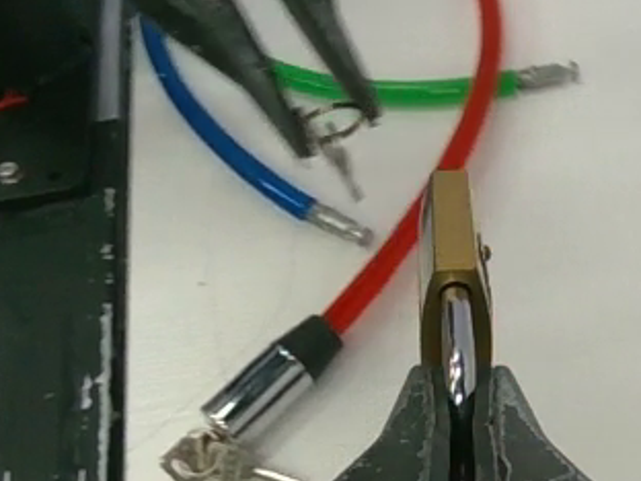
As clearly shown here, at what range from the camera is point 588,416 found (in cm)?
34.6

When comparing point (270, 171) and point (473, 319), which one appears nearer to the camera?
point (473, 319)

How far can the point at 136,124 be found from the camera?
0.487 m

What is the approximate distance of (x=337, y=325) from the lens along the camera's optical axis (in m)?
0.376

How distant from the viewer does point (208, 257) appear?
0.427 m

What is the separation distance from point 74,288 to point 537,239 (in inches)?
8.34

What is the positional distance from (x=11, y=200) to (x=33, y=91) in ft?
0.232

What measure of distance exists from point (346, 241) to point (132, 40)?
0.193 metres

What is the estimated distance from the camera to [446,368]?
135 mm

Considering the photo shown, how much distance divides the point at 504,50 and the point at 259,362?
0.230m

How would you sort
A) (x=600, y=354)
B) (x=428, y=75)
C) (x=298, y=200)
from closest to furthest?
1. (x=600, y=354)
2. (x=298, y=200)
3. (x=428, y=75)

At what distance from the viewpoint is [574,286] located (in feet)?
1.259

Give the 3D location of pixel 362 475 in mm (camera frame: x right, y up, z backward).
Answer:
(5, -25, -95)

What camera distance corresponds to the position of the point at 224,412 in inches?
13.86

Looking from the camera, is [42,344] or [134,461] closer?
[134,461]

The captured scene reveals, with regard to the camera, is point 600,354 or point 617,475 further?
point 600,354

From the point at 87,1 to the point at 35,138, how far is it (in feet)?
0.337

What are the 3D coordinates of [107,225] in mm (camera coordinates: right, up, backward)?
(-98, 7, -446)

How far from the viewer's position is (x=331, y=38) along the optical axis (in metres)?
0.222

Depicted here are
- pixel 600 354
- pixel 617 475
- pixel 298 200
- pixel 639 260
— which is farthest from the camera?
pixel 298 200

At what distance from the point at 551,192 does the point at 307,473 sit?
17.6cm

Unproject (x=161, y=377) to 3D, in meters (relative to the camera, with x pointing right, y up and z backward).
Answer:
(-0.065, -0.058, -0.392)

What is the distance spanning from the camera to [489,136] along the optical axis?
0.445 metres
